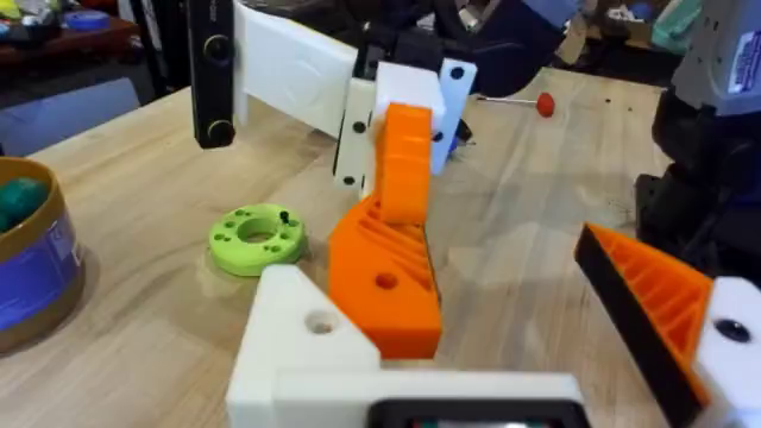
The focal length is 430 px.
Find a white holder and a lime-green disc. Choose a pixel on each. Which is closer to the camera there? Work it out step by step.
White holder: pixel (312, 348), depth ≈ 13.4 cm
Lime-green disc: pixel (257, 238), depth ≈ 42.8 cm
Compare the depths: 13.4 < 42.8
Answer: white holder
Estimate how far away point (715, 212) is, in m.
0.39
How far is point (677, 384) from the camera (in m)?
0.15
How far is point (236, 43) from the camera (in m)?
0.29
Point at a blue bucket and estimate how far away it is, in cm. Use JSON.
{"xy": [35, 268], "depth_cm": 30.1}
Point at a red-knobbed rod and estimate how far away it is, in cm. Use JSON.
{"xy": [543, 104], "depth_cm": 69.3}
